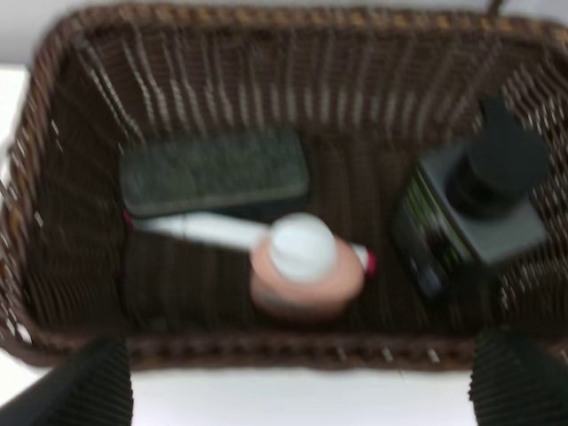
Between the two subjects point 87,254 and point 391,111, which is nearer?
point 87,254

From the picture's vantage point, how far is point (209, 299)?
1.179 feet

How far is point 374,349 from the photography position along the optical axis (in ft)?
0.849

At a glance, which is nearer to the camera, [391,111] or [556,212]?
[556,212]

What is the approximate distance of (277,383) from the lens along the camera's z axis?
342 millimetres

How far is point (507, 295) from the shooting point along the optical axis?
356 mm

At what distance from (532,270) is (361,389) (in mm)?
131

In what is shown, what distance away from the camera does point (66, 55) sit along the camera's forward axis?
0.329 metres

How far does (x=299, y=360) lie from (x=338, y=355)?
19mm

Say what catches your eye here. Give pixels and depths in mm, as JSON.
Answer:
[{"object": "dark green pump bottle", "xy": [470, 209], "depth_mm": 265}, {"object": "white cap", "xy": [303, 267], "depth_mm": 312}, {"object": "dark green rectangular eraser block", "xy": [214, 171], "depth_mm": 371}]

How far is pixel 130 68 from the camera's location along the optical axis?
36.3 cm

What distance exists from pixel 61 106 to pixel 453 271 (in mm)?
246

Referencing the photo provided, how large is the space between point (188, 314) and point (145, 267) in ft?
0.147

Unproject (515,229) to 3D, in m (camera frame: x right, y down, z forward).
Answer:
(0.115, 0.009, 0.270)

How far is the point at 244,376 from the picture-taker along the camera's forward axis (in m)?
0.343

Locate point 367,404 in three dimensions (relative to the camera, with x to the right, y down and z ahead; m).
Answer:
(0.053, 0.121, 0.340)

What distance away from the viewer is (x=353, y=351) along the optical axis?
0.854 feet
